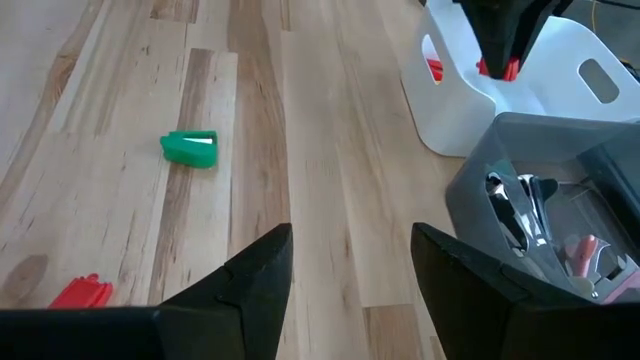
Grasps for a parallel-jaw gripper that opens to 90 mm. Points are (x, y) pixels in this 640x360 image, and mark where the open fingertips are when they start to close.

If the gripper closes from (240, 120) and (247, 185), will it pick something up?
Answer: No

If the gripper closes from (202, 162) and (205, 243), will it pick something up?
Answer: No

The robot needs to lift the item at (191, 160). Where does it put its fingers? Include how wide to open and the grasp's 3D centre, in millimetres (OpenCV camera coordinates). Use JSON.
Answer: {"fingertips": [[147, 149], [233, 157]], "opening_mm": 62, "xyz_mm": [-102, -21, 243]}

